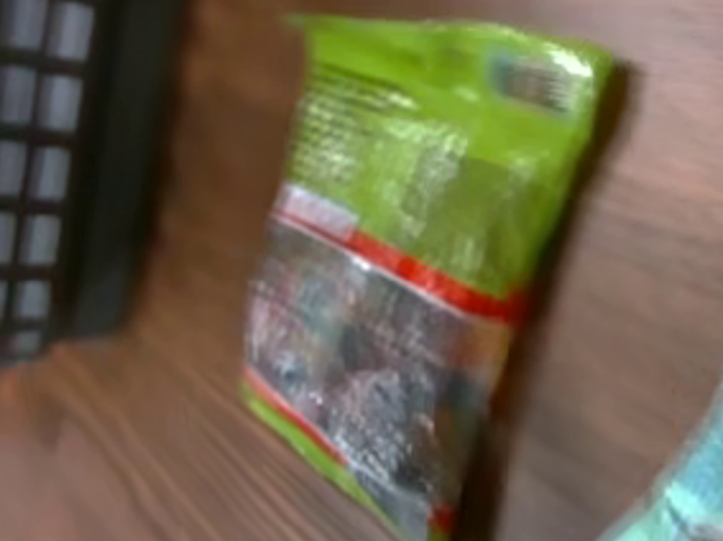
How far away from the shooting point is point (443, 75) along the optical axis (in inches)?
11.37

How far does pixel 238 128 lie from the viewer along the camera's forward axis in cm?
41.8

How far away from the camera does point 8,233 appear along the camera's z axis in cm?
45.8

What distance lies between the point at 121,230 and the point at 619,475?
1.120 ft

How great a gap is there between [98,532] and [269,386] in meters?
0.260

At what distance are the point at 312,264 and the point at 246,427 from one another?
0.118 metres

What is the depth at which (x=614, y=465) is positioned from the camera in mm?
238

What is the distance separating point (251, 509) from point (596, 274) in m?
0.223

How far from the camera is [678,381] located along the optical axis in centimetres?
22.3

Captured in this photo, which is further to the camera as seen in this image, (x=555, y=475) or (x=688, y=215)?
(x=555, y=475)

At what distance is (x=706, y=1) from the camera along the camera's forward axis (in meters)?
0.224

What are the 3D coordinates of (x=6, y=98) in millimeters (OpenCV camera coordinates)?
(-166, -81, 434)

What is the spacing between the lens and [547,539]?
256 millimetres

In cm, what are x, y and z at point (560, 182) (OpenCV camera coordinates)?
(6.1, -2.7, 25.0)

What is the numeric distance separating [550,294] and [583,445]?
0.162ft

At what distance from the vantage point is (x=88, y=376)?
549mm

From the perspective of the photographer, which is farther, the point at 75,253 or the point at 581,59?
the point at 75,253

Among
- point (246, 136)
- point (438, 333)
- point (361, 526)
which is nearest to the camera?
point (438, 333)

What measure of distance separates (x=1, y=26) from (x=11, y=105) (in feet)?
0.119

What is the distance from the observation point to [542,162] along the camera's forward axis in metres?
0.251

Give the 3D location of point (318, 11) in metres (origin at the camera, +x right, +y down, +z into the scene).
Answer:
(-0.017, -0.110, 0.371)

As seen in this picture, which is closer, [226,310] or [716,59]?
[716,59]

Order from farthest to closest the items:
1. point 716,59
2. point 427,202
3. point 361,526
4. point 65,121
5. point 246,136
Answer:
1. point 65,121
2. point 246,136
3. point 361,526
4. point 427,202
5. point 716,59
